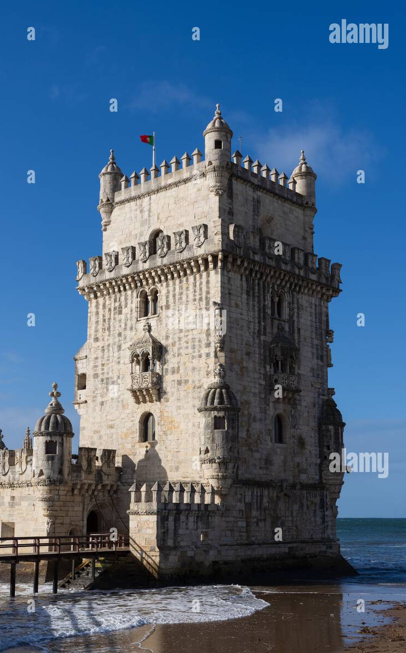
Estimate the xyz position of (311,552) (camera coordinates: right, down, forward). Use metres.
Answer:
(5.43, 11.27, 41.35)

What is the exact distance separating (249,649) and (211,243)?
2118 centimetres

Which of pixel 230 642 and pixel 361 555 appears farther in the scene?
pixel 361 555

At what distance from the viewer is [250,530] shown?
37.5m

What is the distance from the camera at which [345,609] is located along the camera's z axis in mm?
29018

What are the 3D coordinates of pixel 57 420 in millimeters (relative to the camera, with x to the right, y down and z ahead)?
(-6464, 4145, 36834)

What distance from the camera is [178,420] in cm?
3803

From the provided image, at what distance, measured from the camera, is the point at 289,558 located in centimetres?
3972

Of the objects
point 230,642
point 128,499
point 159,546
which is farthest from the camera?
point 128,499

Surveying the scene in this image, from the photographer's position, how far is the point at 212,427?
3569cm

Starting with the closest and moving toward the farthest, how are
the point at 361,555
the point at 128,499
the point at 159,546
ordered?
the point at 159,546 → the point at 128,499 → the point at 361,555

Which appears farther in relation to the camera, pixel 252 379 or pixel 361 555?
pixel 361 555

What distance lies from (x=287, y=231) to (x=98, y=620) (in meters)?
24.5

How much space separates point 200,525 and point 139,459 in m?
5.81

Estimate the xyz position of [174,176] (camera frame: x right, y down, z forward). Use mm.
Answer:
(-1412, -7406, 41300)

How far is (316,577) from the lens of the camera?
3983 centimetres

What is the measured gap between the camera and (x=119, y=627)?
77.3 ft

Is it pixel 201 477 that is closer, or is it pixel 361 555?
pixel 201 477

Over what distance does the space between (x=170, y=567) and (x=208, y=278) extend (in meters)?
12.9

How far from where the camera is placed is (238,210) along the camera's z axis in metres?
40.2

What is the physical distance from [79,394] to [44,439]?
7.52 m

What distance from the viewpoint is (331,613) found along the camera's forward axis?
1097 inches

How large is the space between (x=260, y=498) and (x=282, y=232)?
13.7 m
